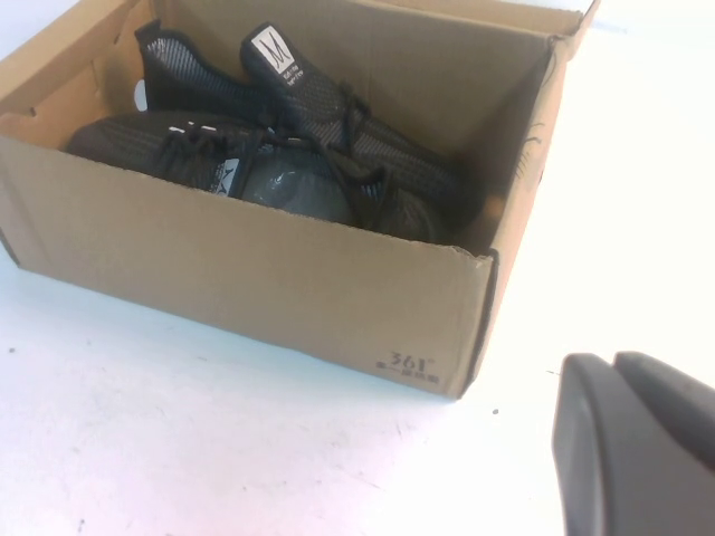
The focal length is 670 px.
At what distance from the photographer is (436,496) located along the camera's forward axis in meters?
0.36

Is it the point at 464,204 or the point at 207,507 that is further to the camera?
the point at 464,204

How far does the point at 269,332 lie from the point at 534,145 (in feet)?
0.62

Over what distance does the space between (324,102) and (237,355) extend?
0.18 m

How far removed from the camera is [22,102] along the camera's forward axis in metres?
0.43

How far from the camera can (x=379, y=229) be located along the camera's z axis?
16.01 inches

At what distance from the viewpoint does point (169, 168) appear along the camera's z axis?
42.6 centimetres

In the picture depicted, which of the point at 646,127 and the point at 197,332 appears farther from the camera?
the point at 646,127

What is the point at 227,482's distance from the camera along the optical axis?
36.3cm

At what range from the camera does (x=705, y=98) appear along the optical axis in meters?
0.60

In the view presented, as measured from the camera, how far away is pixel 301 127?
0.46m

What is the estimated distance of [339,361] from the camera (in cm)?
41.0

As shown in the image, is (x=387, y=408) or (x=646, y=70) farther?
(x=646, y=70)

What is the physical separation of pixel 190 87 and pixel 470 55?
0.20 m

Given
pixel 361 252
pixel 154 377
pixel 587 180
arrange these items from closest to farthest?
1. pixel 361 252
2. pixel 154 377
3. pixel 587 180

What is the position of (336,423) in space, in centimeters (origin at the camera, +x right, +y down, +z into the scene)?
(-0.6, 8.5, 38.6)

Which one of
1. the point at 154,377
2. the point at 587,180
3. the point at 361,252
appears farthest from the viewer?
the point at 587,180

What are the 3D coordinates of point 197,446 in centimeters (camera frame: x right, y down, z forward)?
(-8.4, 9.5, 37.7)

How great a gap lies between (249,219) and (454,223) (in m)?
0.17

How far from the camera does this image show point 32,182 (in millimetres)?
382

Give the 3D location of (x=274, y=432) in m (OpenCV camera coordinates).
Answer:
(-0.042, 0.089, 0.382)

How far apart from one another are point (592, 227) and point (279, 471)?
28.8 centimetres

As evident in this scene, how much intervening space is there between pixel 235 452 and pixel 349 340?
0.09 metres
